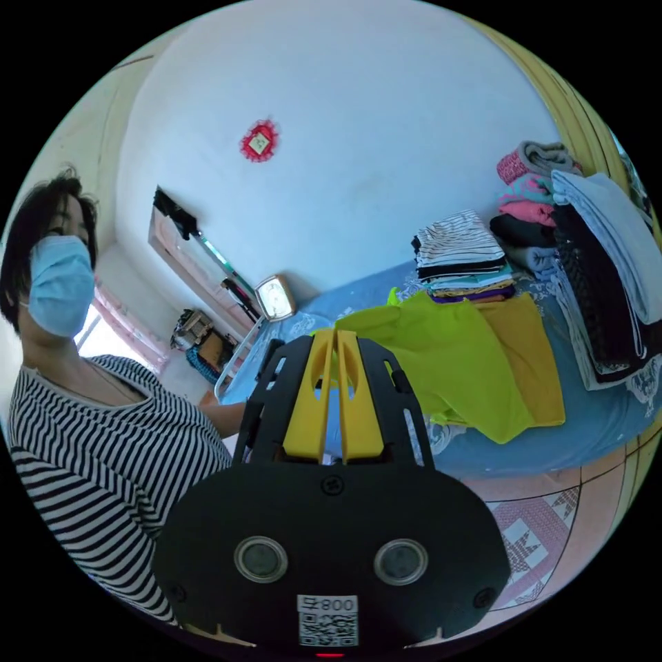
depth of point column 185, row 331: 337 cm.
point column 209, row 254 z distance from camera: 233 cm.
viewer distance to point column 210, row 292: 323 cm.
